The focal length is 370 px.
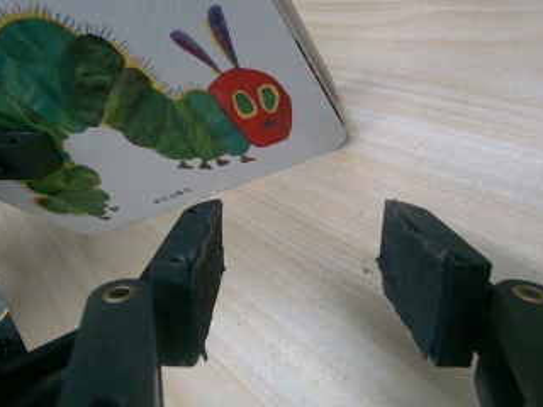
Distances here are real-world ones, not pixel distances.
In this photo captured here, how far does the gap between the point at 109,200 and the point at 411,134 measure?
15.8 centimetres

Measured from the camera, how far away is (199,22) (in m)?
0.119

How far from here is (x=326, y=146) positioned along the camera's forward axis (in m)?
0.170

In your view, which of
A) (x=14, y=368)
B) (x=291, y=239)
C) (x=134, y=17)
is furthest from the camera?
(x=291, y=239)

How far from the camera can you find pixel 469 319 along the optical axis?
2.64 inches

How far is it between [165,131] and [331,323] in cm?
10.5

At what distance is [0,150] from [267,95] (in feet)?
0.358

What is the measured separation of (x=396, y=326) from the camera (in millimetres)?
129

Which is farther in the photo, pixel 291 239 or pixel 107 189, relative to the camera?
pixel 107 189

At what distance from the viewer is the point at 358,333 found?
134mm

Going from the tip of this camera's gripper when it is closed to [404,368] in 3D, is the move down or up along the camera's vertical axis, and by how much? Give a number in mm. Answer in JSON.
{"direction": "down", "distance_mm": 49}

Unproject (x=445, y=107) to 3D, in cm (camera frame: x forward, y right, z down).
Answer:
(15.4, 7.3, -4.0)

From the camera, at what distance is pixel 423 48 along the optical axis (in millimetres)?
171

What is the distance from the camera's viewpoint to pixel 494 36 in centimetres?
15.6

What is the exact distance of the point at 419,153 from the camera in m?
0.151

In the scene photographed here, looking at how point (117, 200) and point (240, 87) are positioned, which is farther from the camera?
point (117, 200)

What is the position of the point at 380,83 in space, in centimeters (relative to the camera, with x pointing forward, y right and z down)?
(17.4, 5.2, -5.7)

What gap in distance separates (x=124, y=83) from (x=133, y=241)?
0.106 meters

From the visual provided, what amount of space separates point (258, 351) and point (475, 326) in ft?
0.332

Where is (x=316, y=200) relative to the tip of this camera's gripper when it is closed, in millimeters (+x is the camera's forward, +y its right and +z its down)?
(53, 11, -8)

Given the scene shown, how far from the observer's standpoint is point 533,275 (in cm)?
11.6

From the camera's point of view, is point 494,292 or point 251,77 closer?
point 494,292

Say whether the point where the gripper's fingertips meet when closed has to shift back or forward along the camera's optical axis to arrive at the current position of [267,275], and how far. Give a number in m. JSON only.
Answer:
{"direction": "forward", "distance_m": 0.050}

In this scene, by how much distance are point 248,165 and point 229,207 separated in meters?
0.025

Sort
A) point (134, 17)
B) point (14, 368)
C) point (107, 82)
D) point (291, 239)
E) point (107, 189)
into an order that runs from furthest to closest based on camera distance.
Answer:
point (107, 189), point (291, 239), point (107, 82), point (134, 17), point (14, 368)

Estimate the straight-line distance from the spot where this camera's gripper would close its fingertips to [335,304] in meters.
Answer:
0.048

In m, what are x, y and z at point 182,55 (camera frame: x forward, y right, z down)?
(0.129, -0.031, -0.052)
